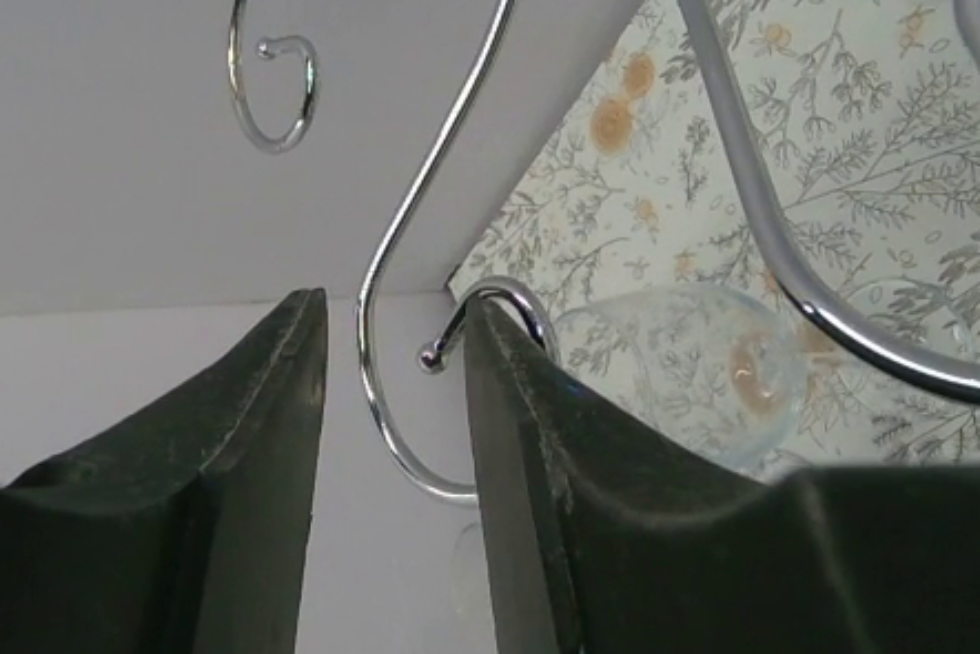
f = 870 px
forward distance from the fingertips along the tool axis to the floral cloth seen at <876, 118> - 230 mm.
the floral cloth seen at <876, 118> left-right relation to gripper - Right.
